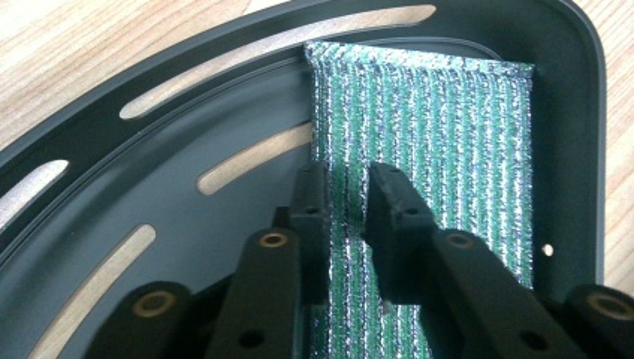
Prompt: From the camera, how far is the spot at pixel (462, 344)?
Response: Approximately 5.6 cm.

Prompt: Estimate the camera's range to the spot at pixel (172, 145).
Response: Somewhere near 11.9 cm.

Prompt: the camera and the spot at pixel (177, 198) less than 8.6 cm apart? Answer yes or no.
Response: No

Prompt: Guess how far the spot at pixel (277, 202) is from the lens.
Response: Somewhere near 12.6 cm.

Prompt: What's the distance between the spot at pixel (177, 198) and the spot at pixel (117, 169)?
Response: Straight line: 2.2 cm.

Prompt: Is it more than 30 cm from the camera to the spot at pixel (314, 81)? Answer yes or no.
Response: No

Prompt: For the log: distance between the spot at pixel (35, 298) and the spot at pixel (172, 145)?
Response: Around 6.8 cm.

